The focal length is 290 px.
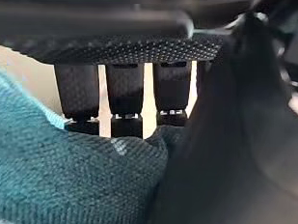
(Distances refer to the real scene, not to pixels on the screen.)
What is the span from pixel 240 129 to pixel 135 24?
0.03m

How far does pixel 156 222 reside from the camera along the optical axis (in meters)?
0.09

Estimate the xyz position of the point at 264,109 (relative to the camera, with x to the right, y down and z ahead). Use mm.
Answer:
(22, -1, 56)

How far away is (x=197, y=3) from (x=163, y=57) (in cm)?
3.5

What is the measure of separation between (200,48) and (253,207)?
47 mm

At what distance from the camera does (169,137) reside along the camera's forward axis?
0.358 ft

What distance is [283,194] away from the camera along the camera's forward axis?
0.06 meters

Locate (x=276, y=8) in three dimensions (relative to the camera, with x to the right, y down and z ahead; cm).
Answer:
(2.7, -2.2, 6.1)

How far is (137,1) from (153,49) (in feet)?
0.10

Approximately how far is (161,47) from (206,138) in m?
0.03

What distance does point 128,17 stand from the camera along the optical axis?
59 millimetres

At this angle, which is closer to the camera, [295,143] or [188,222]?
[295,143]

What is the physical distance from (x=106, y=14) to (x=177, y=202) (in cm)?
5.1

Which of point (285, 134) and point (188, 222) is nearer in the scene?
point (285, 134)

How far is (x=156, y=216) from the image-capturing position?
3.45 inches

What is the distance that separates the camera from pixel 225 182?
2.57 inches

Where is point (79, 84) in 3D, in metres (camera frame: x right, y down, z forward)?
(-0.030, -0.012, 0.125)

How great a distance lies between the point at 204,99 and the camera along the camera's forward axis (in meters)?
0.07

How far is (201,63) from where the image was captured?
0.382 ft

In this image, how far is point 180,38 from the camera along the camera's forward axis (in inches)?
2.69
